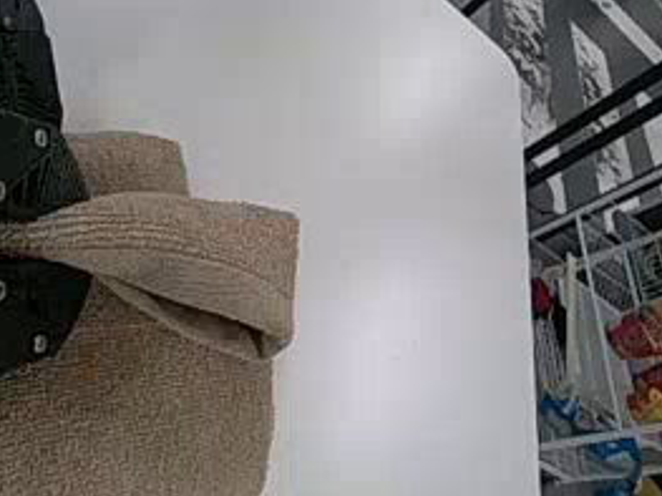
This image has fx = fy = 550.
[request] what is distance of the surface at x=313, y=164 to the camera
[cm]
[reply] roughly 41.2 centimetres
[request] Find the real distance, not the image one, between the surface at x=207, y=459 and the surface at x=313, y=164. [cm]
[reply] roughly 23.5 centimetres
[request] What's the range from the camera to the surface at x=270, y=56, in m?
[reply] roughly 0.437 metres
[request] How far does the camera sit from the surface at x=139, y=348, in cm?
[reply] roughly 24.0 centimetres
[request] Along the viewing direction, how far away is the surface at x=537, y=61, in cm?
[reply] roughly 330.0 centimetres
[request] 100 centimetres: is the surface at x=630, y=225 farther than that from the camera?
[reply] yes
